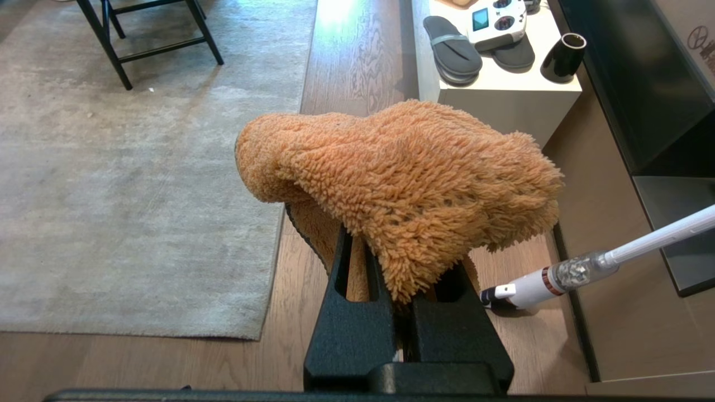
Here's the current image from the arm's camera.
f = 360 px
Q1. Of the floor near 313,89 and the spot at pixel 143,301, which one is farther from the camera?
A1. The floor near 313,89

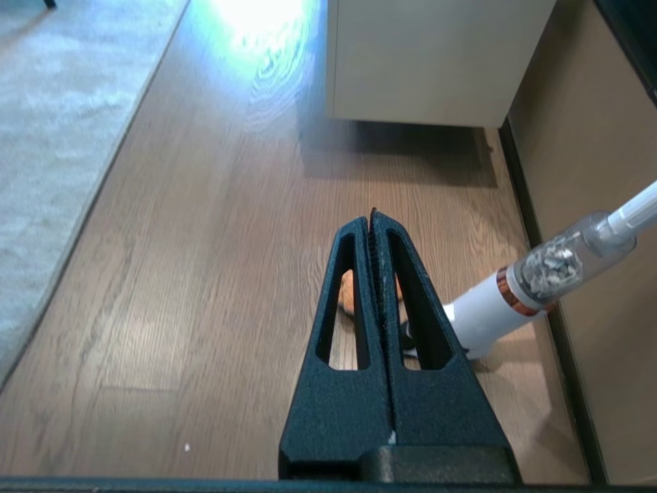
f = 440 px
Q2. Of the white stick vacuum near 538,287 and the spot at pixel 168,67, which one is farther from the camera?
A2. The spot at pixel 168,67

